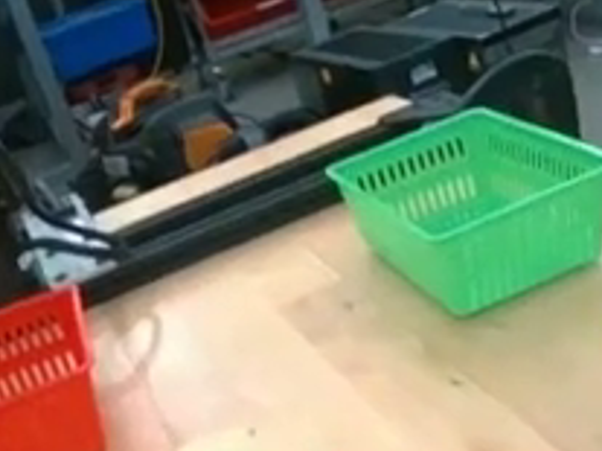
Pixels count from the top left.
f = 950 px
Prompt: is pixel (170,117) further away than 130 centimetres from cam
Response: Yes.

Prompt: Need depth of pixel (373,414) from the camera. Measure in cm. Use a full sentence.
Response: Relative to the camera, pixel (373,414) sits at a depth of 44 centimetres.

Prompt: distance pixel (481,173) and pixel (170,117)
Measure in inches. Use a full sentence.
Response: distance from pixel (481,173) to pixel (170,117) is roughly 68 inches

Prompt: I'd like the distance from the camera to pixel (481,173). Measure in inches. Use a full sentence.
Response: Measured from the camera, pixel (481,173) is 24 inches away.

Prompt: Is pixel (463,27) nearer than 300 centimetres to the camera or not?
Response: Yes.

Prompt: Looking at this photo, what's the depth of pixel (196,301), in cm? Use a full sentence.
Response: From where the picture was taken, pixel (196,301) is about 61 centimetres away.

